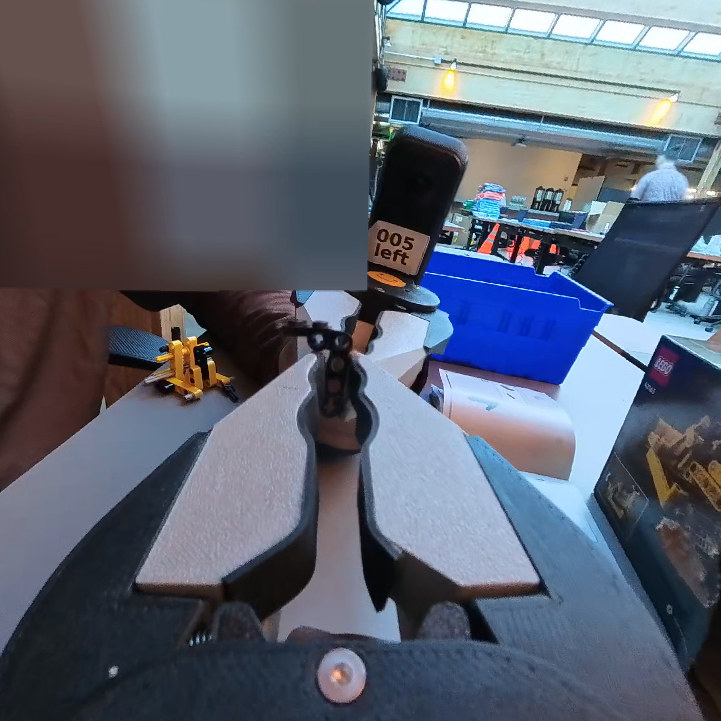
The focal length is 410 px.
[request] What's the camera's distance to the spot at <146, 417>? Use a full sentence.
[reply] The camera sees the spot at <146, 417> at a depth of 299 millimeters.
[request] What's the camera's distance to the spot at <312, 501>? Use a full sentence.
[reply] The camera sees the spot at <312, 501> at a depth of 75 millimeters.
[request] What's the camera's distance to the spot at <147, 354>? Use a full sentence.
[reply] The camera sees the spot at <147, 354> at a depth of 512 millimeters.
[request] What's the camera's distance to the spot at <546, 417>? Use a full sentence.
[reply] The camera sees the spot at <546, 417> at a depth of 326 millimeters.
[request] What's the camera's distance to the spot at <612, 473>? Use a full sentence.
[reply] The camera sees the spot at <612, 473> at a depth of 282 millimeters.
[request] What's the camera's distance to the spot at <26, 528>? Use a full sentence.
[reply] The camera sees the spot at <26, 528> at a depth of 191 millimeters.
